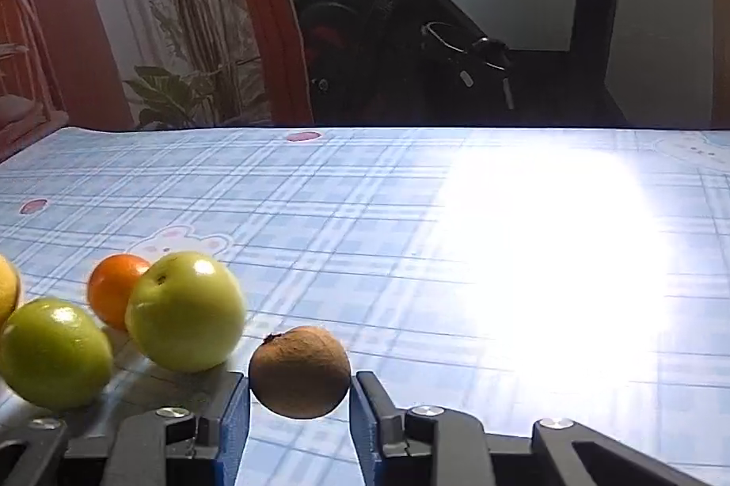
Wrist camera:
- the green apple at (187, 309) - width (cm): 4.3
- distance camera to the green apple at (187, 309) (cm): 21.4
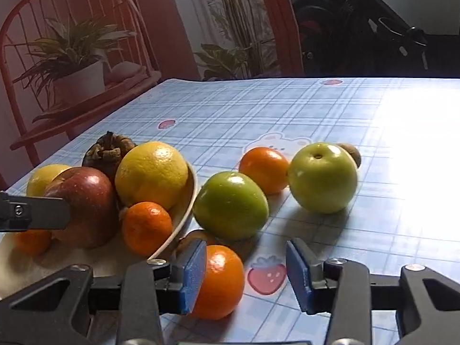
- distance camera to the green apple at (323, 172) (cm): 21.4
